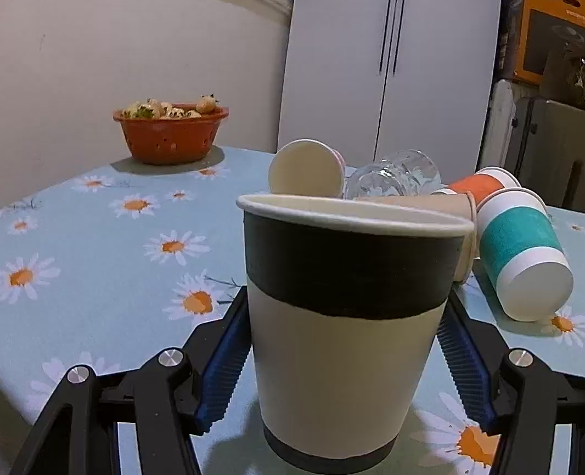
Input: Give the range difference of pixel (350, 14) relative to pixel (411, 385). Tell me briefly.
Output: It's 48.7 in deeper.
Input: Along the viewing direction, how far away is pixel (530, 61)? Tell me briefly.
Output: It's about 36.8 in away.
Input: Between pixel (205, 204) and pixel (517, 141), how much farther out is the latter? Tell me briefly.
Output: Around 26.9 in, I think.
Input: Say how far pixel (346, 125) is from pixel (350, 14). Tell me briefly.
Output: Looks like 22.1 in.
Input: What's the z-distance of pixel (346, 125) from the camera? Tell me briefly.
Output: Looks like 61.8 in.
